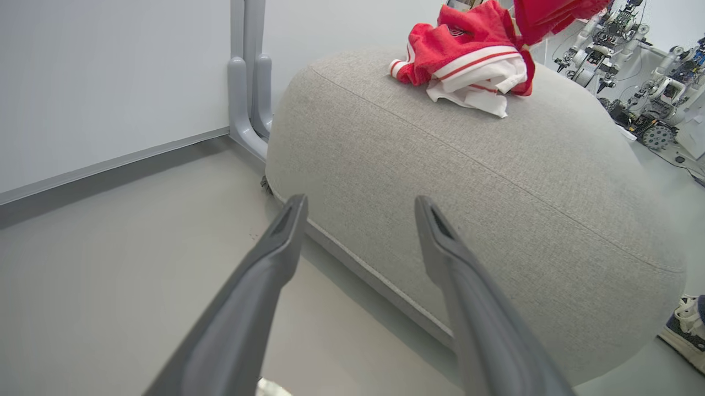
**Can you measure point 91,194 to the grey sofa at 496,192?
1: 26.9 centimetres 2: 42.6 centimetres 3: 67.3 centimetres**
3

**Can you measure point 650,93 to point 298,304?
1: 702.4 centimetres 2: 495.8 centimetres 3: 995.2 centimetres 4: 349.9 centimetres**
4

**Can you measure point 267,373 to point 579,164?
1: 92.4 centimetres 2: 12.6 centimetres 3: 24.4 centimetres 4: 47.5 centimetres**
4

